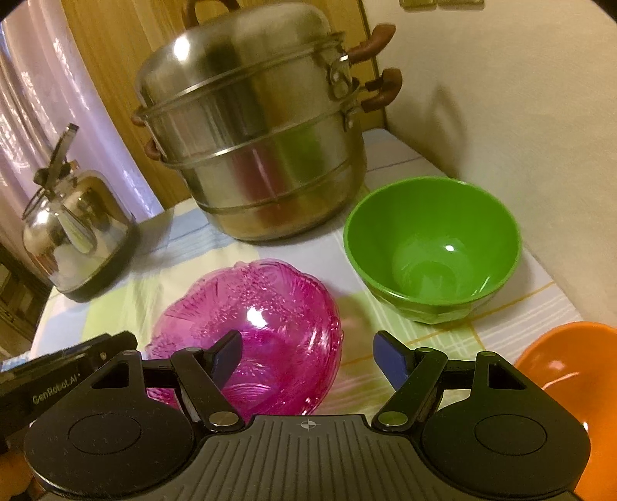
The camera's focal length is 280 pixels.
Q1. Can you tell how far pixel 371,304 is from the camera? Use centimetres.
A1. It's 27.3 cm away.

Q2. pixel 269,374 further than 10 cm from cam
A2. Yes

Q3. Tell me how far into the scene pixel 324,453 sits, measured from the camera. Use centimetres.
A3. 4.6 cm from the camera.

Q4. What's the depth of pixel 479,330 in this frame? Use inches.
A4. Around 8.6 in.

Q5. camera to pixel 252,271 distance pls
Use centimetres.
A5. Close to 28.6 cm.

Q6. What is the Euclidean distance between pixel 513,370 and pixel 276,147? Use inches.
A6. roughly 10.6 in

